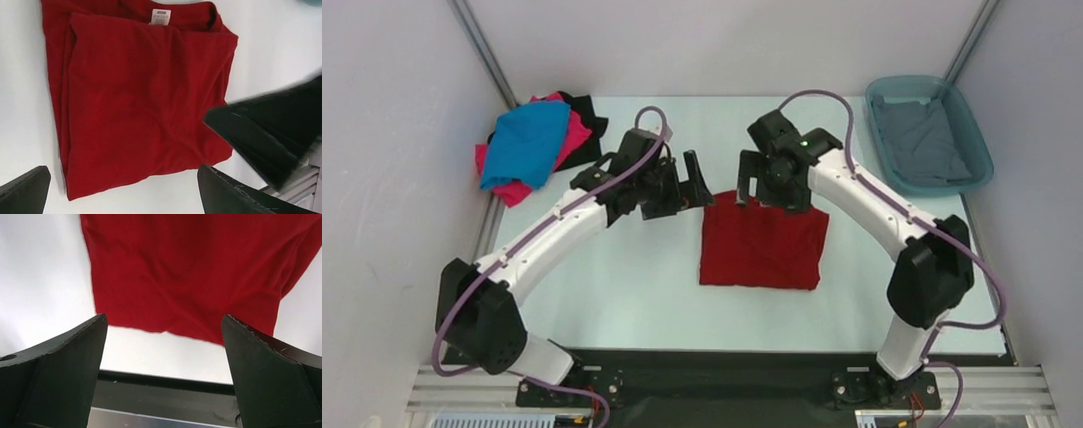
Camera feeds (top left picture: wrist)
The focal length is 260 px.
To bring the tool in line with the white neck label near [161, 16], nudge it right.
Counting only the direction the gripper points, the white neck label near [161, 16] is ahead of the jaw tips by twenty-four centimetres.
